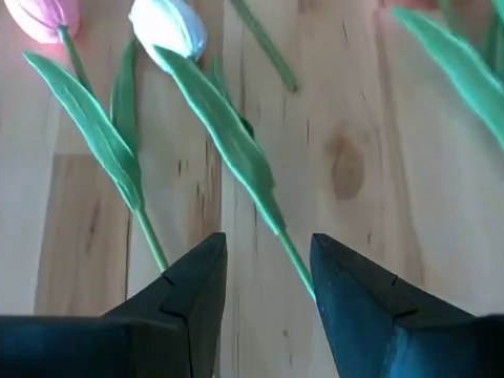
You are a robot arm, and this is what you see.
What lateral offset separates the white tulip located at (166, 25) from the gripper's fingertips?
(A) 46 millimetres to the left (B) 46 millimetres to the right
Answer:
(A) 46 millimetres to the left
Along the direction of approach, how far does the white tulip located at (166, 25) lie ahead of the tips?
(A) 115 millimetres (B) 81 millimetres (C) 228 millimetres (D) 162 millimetres
Answer:
(B) 81 millimetres
